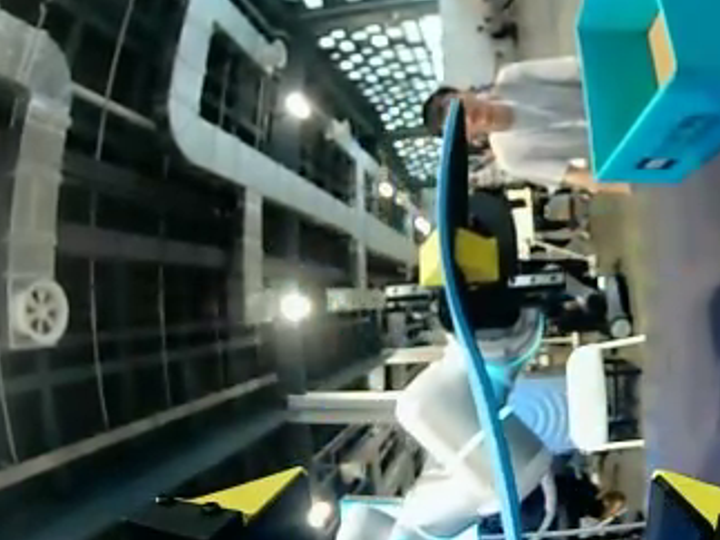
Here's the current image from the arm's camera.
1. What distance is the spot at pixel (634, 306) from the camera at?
299.1 cm
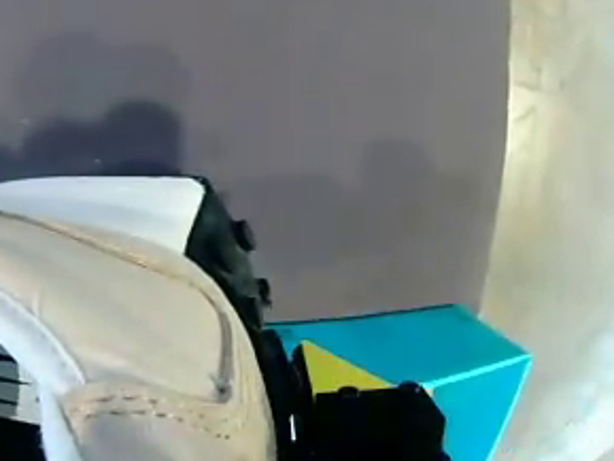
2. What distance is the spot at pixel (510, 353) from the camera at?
42.4 cm
